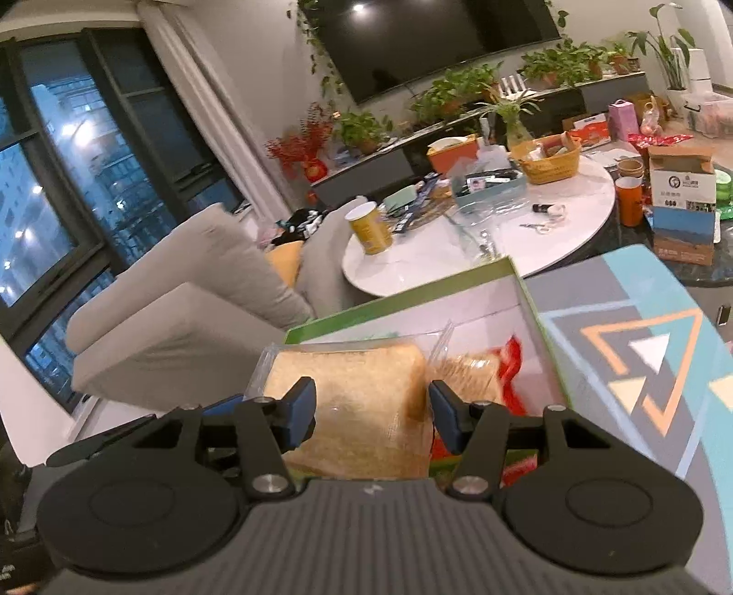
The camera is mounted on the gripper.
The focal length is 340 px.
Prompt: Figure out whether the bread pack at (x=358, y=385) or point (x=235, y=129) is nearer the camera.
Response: bread pack at (x=358, y=385)

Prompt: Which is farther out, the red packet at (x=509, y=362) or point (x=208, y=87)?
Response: point (x=208, y=87)

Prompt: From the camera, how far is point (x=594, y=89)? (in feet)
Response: 5

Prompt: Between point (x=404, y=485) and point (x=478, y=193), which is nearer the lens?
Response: point (x=404, y=485)

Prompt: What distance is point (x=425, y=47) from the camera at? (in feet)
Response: 6

